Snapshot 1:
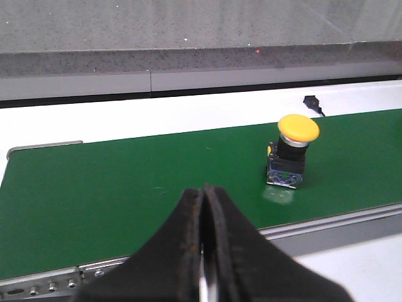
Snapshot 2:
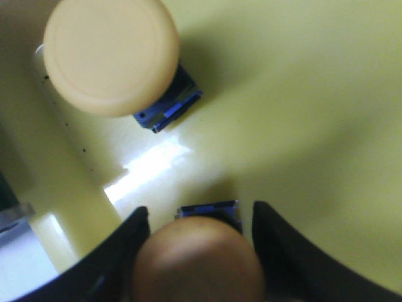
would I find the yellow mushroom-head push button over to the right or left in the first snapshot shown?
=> Right.
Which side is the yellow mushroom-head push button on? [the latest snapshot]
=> Left.
